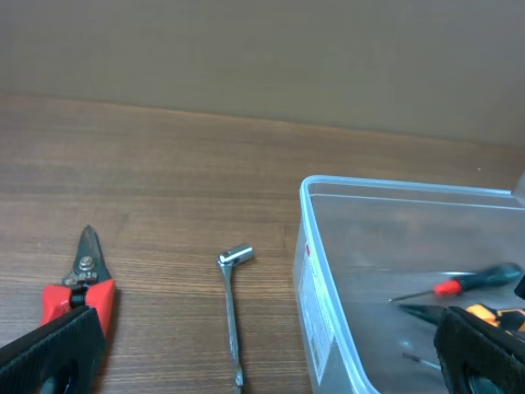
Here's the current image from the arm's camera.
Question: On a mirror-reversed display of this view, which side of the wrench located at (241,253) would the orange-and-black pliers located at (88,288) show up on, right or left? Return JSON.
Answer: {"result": "right"}

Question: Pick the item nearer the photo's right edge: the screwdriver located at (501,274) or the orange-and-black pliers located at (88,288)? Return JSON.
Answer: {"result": "the screwdriver"}

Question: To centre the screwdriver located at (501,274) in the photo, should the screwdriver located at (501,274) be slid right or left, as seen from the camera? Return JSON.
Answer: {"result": "left"}

